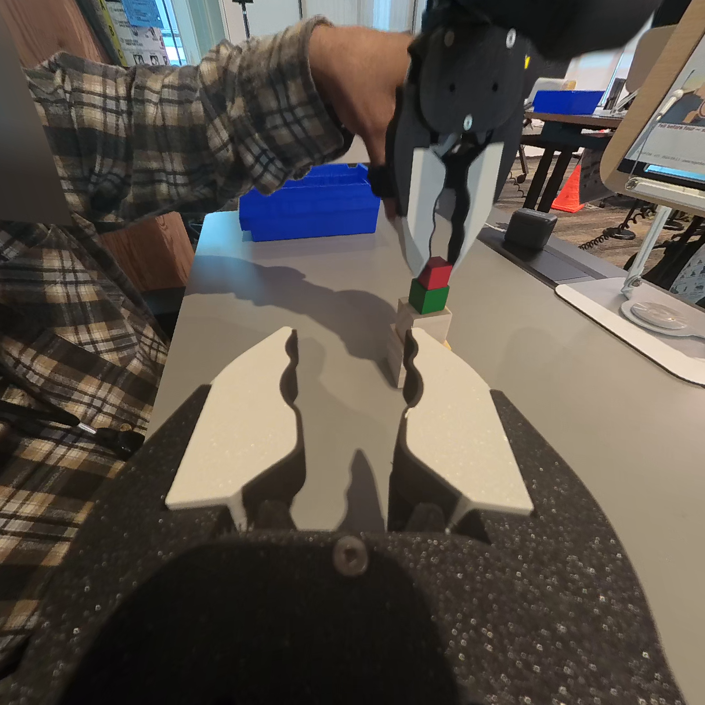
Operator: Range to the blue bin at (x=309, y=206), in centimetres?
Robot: 58.7 centimetres or so.
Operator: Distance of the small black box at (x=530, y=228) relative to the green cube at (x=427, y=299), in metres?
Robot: Roughly 0.471 metres in a straight line.
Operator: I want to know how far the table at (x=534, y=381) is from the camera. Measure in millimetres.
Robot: It's 332 millimetres away.
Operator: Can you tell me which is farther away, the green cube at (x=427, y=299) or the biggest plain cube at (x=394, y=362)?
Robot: The biggest plain cube.
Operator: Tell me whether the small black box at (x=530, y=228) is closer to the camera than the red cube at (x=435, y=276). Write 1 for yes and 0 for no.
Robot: 0
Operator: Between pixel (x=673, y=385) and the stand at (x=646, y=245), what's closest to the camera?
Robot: Pixel (x=673, y=385) is closer to the camera.
